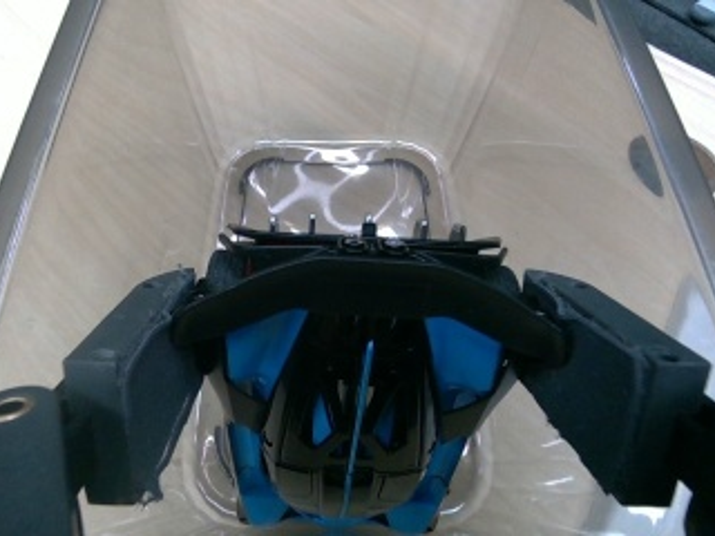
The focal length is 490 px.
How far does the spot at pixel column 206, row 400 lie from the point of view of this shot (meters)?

Its depth is about 0.212 meters.

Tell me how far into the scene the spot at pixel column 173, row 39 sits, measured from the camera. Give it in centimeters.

I'd say 20.9 centimeters.

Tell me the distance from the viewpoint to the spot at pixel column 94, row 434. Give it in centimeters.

6.2 centimeters.

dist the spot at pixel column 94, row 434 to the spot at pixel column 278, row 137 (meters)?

It's about 0.235 meters.

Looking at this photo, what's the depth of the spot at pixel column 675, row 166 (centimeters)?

The spot at pixel column 675, row 166 sits about 12.2 centimeters away.

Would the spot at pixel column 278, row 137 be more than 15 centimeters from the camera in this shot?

yes

